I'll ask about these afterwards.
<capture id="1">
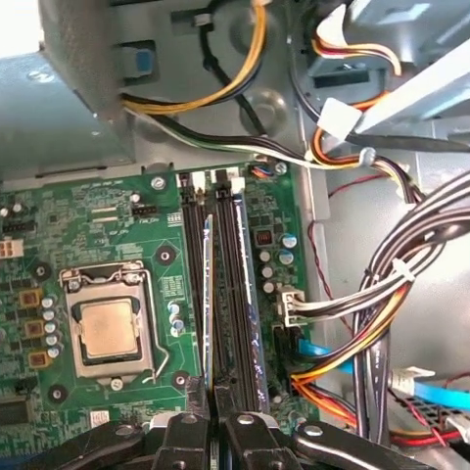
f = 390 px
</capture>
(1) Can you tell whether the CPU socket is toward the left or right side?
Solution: Left
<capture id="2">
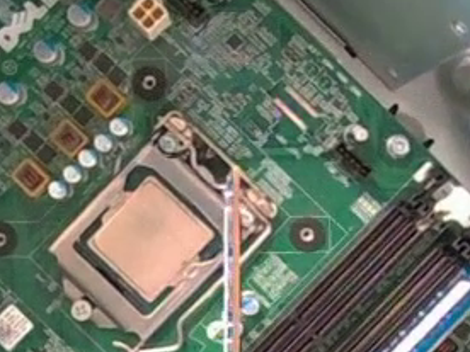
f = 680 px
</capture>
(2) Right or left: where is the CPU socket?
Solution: Left
